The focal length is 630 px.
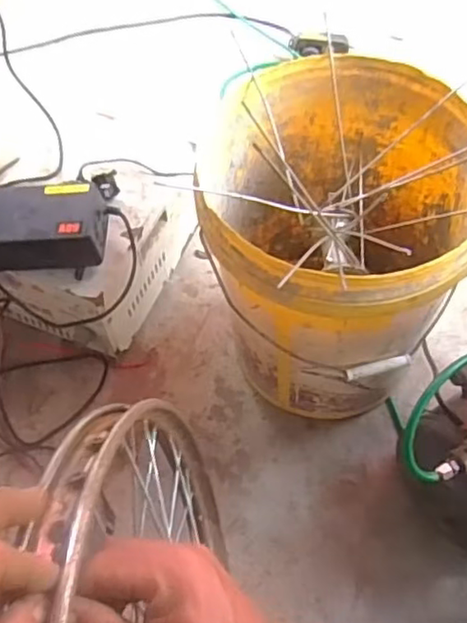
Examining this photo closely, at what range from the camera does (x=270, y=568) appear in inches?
31.03

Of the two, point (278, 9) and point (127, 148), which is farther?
point (278, 9)

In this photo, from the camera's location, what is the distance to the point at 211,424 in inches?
35.26

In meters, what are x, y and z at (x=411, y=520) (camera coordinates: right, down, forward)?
(0.235, 0.276, 0.806)

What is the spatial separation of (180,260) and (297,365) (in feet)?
1.188

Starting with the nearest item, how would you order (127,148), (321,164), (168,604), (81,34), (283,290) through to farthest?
(168,604) → (283,290) → (321,164) → (127,148) → (81,34)

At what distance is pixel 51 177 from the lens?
93.5 cm

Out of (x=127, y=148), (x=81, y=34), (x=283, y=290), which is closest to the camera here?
(x=283, y=290)

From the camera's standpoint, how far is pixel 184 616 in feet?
0.992

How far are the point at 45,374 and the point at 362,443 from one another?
0.481 meters

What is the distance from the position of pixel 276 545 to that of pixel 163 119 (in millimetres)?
647

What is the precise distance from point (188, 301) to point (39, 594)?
2.378 ft

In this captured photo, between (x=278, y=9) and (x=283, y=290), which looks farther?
(x=278, y=9)

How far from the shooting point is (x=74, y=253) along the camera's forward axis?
78.8 cm

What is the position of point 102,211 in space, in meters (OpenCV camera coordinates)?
(-0.170, -0.128, 0.837)

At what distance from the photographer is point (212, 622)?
0.305 m

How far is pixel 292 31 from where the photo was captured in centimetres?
148.9

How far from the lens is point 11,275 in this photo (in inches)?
33.83

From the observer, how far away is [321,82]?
77.1 cm

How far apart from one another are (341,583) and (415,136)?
55.8cm

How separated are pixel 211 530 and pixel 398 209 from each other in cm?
49.0

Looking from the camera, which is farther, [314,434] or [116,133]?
[116,133]

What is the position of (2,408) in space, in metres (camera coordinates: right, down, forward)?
(-0.330, 0.139, 0.907)
